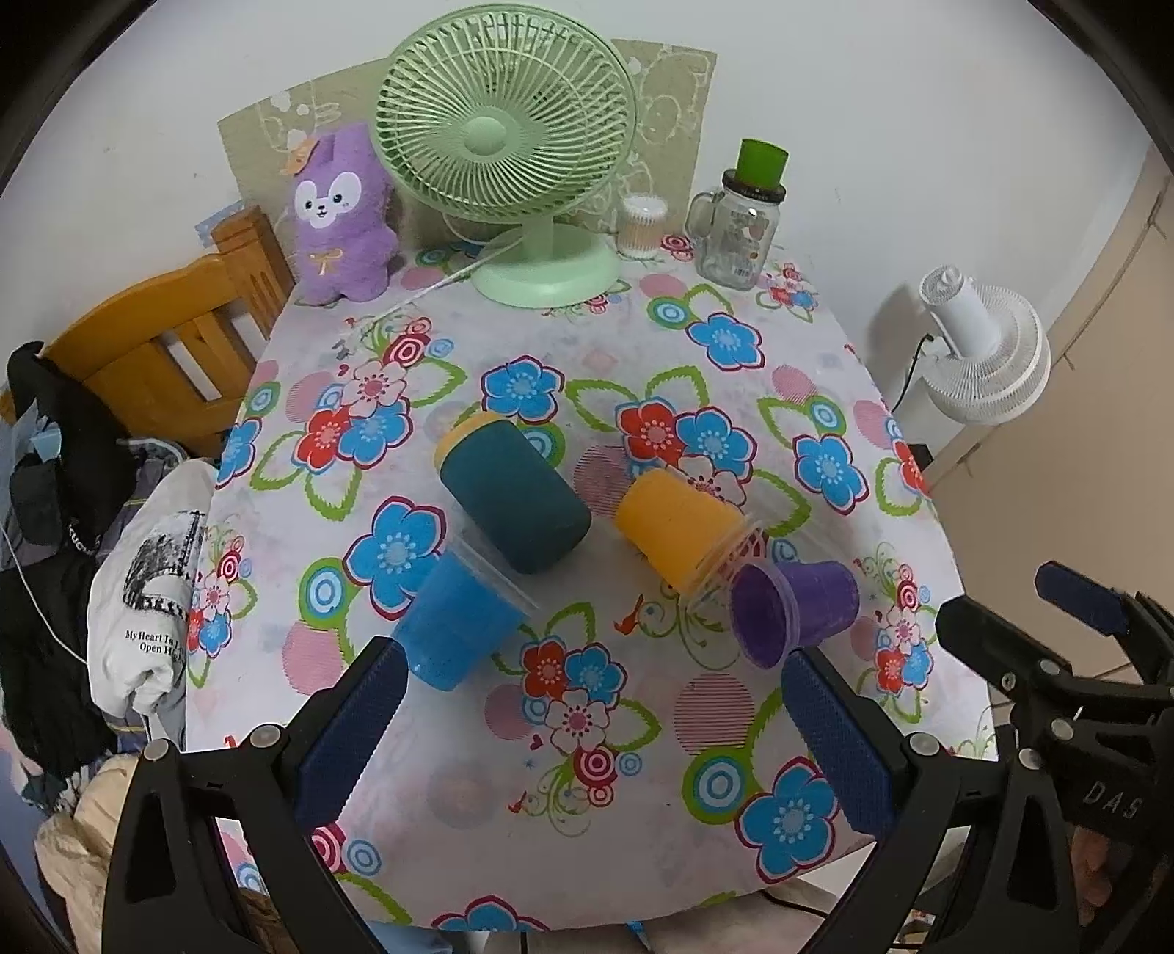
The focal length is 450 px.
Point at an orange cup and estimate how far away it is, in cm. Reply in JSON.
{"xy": [679, 528], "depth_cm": 27.3}
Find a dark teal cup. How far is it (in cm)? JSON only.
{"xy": [513, 506], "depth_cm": 28.6}
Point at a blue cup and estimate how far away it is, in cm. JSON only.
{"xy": [460, 623], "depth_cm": 24.2}
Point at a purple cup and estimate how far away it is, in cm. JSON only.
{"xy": [797, 609], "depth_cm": 24.0}
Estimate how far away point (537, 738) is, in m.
0.27
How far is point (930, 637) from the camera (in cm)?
30.1
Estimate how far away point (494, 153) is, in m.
0.25
